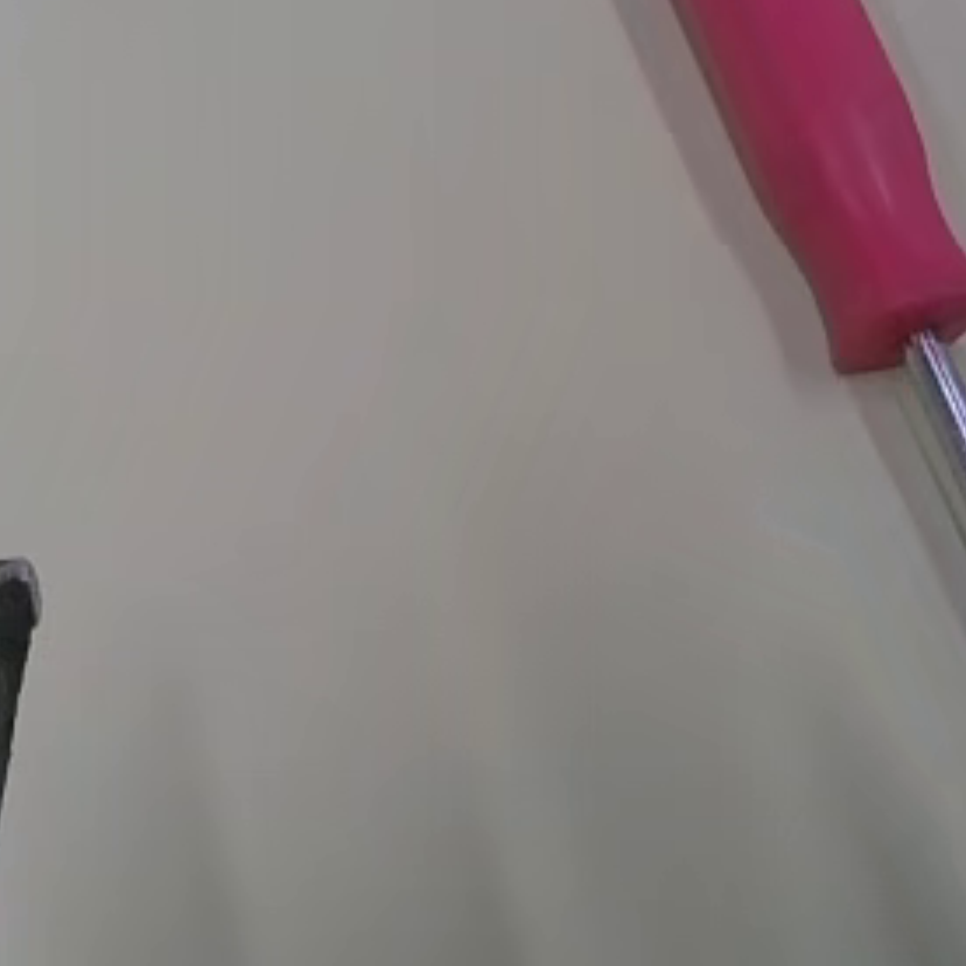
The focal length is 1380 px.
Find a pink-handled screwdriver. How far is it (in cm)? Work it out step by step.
Pixel: (824, 127)
Endpoints: (785, 238), (928, 172)
Size in the image = √((928 − 785)² + (238 − 172)²) = 157 px
Real size ≈ 2.0 cm
Distance = focal length × real size / size in the image = 1380 × 2.0 / 157 = 17.6 cm
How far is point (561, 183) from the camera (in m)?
0.196
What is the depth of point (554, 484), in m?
0.174
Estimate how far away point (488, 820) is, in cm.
15.4
